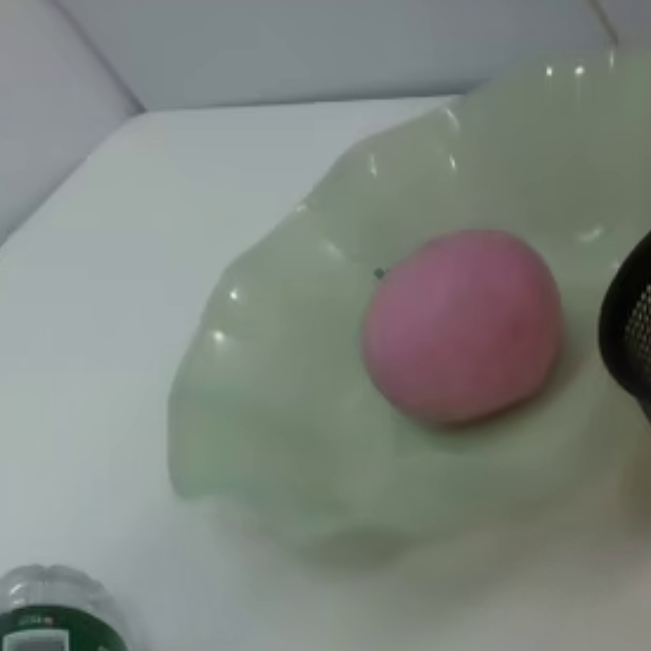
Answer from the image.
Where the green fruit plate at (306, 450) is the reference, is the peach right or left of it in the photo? right
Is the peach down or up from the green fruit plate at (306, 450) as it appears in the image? up
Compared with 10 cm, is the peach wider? No.
